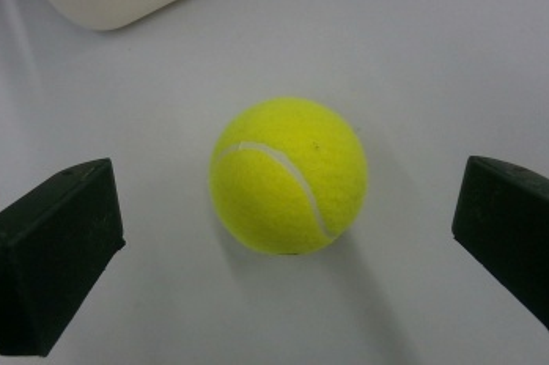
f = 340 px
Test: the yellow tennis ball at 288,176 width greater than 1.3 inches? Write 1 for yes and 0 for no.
1
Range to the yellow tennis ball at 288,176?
118 millimeters.
